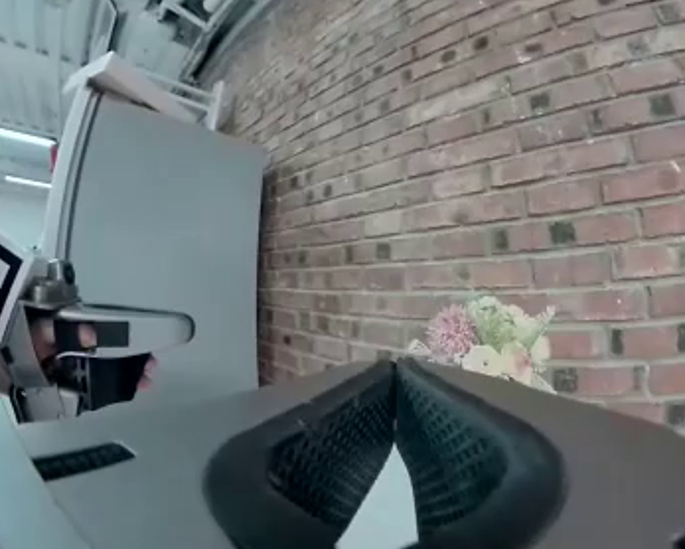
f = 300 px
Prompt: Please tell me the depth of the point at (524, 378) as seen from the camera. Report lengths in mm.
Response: Somewhere near 294 mm.

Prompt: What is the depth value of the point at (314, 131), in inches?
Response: Depth: 34.5 in.

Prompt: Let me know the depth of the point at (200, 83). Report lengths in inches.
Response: It's 78.5 in away.

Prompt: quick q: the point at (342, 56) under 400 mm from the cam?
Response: nope

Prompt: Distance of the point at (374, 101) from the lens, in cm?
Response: Maybe 69.6 cm.

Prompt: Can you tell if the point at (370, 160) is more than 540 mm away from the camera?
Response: yep

